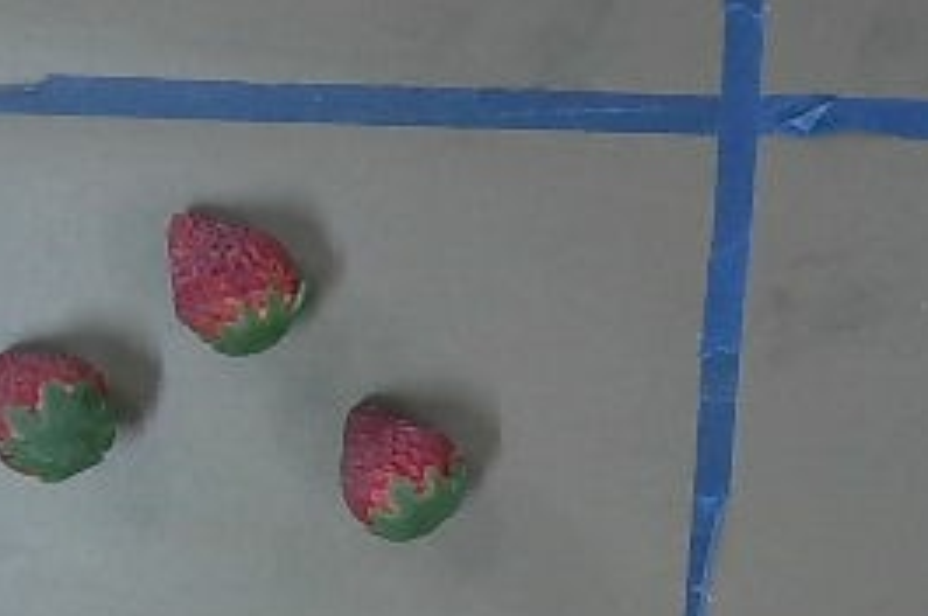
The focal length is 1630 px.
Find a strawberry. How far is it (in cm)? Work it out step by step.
Pixel: (236, 285)
Endpoints: (238, 225), (238, 355)
Apparent size = 355 - 225 = 130 px
Physical size: about 3.1 cm
Distance from the camera = focal length * physical size / apparent size = 1630 * 3.1 / 130 = 38.9 cm
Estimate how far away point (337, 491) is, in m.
0.434
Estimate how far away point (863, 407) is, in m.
0.429
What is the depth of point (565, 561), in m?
0.439
